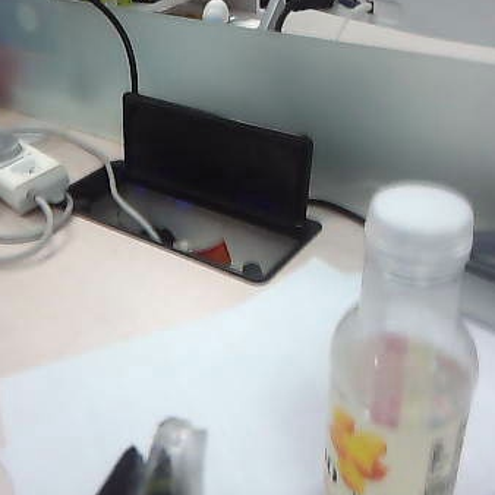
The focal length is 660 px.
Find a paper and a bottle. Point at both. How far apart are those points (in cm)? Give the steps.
Paper: pixel (243, 371), depth: about 46.7 cm
Bottle: pixel (402, 377), depth: about 27.7 cm
Difference across the image: about 7.2 cm
Depth difference = 46.7 - 27.7 = 19.0 cm
Total distance = sqrt(difference across the image^2 + depth difference^2) = sqrt(7.2^2 + 19.0^2) = 20.3 cm
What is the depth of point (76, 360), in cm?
48.3
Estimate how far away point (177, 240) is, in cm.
61.6
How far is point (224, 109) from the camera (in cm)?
68.9
